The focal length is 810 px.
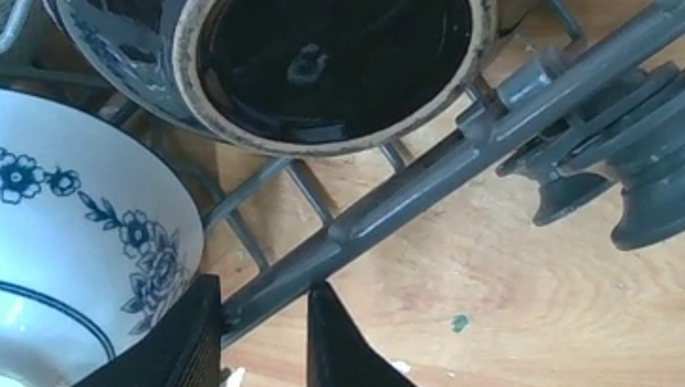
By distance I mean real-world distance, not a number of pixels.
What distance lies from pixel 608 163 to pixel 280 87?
0.056 metres

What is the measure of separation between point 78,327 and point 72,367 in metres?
0.011

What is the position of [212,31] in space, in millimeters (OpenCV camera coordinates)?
(-20, -25, 124)

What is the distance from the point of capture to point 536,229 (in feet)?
0.703

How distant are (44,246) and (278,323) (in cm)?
9.2

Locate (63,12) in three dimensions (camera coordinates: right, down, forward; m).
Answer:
(-0.048, -0.031, 0.137)

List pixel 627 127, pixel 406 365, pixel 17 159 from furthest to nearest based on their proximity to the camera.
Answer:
pixel 406 365 → pixel 17 159 → pixel 627 127

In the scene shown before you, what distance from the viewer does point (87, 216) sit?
194 millimetres

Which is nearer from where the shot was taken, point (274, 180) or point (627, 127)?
point (627, 127)

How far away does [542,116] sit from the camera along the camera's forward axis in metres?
0.128

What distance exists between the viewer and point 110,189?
199 millimetres

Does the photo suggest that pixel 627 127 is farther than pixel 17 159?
No

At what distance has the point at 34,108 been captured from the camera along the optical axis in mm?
193

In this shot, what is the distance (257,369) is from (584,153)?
164 mm

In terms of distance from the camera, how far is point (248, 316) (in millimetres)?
147

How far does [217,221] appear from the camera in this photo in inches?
9.51

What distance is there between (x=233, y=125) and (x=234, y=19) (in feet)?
0.068

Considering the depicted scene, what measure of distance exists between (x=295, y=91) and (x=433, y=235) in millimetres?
103

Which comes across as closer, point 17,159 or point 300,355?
point 17,159

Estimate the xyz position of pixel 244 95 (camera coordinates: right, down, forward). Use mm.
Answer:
(-16, -16, 134)

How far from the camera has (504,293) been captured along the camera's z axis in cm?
22.4

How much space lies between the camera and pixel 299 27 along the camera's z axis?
126 millimetres

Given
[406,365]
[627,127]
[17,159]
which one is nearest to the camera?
[627,127]
